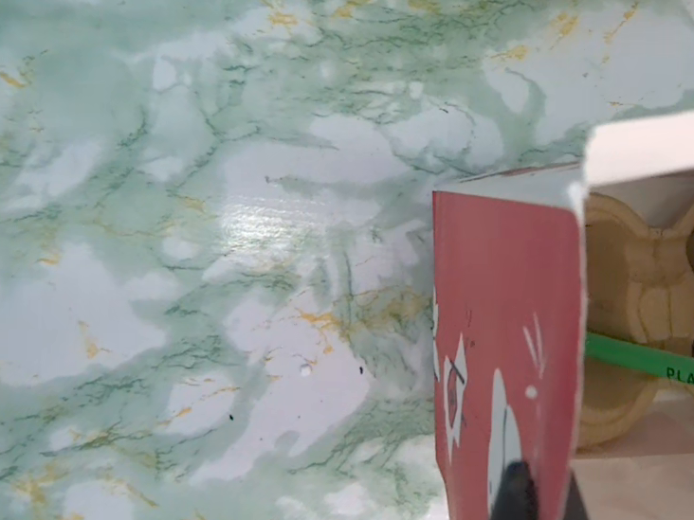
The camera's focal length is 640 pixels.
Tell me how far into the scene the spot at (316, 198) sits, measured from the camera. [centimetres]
~33.6 cm.

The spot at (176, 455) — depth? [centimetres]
~34.5 cm.

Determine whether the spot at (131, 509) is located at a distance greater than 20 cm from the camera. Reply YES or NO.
YES.

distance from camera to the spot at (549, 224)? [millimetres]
~82 mm.

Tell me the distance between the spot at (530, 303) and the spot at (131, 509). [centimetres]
~29.6 cm.

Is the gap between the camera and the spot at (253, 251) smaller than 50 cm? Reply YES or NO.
YES.

